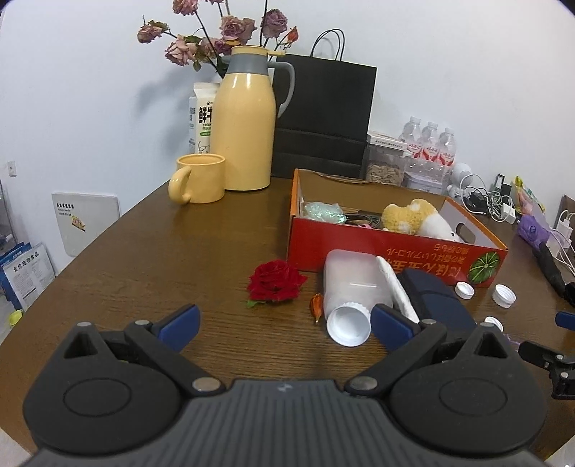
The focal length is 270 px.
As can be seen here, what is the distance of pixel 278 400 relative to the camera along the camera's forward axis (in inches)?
2.11

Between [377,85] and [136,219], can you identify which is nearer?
[136,219]

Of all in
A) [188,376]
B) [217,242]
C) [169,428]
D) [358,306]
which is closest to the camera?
[169,428]

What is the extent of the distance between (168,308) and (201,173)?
278 mm

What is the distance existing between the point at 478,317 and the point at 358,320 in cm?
19.3

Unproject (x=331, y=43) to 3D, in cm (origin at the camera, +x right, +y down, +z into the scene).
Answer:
(13.0, -55.2, 59.8)

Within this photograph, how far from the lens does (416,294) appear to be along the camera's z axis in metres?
0.251

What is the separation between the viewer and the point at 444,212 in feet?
1.603

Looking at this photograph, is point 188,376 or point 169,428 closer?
point 169,428

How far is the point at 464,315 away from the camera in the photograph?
219mm

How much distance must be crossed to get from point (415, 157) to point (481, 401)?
0.782 metres

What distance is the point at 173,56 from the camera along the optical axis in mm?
434

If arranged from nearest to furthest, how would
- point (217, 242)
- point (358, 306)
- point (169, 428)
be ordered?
point (169, 428) → point (358, 306) → point (217, 242)

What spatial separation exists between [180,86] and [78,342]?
0.824 metres

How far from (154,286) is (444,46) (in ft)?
3.106

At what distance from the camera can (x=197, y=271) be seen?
1.008ft

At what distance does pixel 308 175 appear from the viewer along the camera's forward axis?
491 millimetres

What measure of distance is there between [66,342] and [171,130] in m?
0.828

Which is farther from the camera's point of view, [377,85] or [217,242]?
[377,85]

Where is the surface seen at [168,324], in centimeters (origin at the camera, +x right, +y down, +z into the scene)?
(-5.0, 3.6, 10.3)

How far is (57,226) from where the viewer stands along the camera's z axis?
0.925 metres

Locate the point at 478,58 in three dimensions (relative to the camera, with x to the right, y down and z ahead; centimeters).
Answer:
(62.5, -58.9, 54.3)

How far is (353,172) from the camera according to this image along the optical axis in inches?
26.06
